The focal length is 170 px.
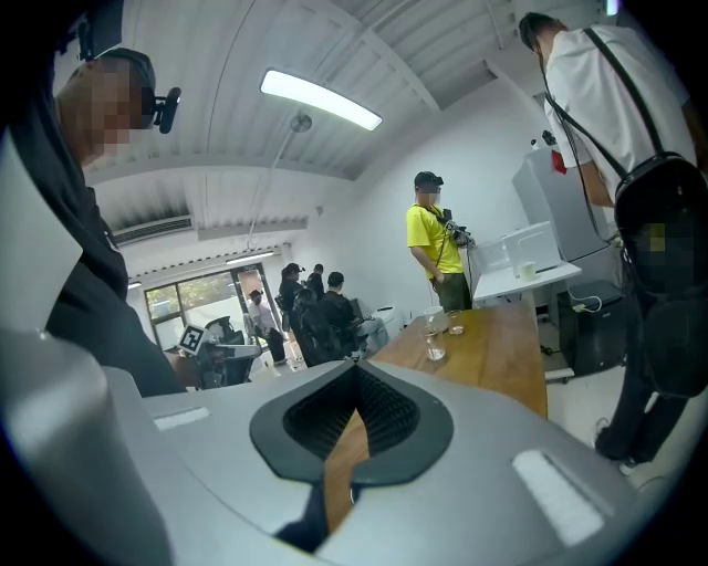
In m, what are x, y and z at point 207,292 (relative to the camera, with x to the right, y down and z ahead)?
(-3.917, 0.428, 3.498)

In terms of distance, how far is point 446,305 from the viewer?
121.3cm

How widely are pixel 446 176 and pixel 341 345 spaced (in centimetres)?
221.2

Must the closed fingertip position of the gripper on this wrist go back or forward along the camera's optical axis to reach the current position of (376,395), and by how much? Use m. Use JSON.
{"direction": "back", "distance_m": 0.021}

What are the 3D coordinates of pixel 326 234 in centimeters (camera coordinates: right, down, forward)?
(-64.1, -86.2, 341.2)

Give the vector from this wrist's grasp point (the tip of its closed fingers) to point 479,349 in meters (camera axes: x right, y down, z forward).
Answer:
(0.383, 0.175, 0.318)

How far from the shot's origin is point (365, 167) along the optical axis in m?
2.408

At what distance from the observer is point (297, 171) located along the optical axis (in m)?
1.940

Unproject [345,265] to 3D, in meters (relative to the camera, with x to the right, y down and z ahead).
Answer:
(-0.227, -0.196, 3.181)

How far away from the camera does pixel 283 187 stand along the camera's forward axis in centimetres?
240.5

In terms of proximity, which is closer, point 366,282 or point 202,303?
point 366,282

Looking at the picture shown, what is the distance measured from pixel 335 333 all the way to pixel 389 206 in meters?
1.849

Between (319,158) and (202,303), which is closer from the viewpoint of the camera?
(319,158)

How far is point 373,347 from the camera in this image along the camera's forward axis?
220.2 cm

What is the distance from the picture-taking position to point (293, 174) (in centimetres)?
198.0

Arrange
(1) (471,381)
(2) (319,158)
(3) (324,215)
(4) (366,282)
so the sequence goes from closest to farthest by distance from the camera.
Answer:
1. (1) (471,381)
2. (2) (319,158)
3. (4) (366,282)
4. (3) (324,215)

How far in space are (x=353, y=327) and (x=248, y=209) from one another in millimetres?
2685

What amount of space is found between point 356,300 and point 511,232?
8.504 feet

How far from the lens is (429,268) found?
3.951 ft

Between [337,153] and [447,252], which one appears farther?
[337,153]

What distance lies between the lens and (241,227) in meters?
2.873

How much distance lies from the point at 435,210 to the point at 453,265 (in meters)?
0.487

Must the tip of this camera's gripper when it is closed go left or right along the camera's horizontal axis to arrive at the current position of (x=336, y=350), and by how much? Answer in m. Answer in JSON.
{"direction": "left", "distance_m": 0.194}

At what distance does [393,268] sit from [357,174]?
5.472ft

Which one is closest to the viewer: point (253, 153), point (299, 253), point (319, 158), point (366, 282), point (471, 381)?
point (471, 381)

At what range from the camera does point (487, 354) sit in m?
0.388

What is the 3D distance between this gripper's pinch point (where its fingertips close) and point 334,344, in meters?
1.574
